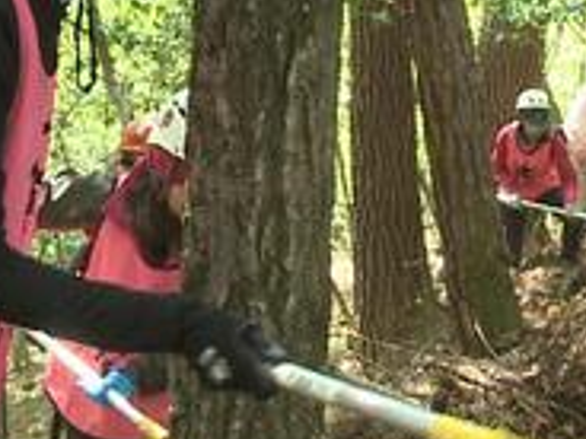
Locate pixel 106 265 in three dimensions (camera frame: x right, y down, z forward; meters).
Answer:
(-0.67, 0.16, 5.46)

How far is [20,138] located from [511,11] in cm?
693

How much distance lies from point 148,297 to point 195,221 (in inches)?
47.0

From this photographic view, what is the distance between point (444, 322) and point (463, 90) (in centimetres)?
183

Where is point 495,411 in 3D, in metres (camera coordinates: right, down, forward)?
(0.65, 0.62, 4.85)

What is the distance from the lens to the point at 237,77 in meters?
3.61

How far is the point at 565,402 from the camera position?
16.0ft

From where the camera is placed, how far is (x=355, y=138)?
966 centimetres

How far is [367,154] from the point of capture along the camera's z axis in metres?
9.62

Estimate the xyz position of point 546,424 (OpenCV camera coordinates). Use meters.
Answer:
(0.82, 0.66, 4.83)

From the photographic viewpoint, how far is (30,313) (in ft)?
8.18

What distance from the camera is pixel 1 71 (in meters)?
2.43

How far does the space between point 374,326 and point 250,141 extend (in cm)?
629

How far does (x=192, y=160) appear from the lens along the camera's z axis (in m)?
3.73

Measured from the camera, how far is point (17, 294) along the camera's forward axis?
2486 mm

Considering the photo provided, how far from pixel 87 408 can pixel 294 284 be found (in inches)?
85.3

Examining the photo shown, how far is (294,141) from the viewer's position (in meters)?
3.67
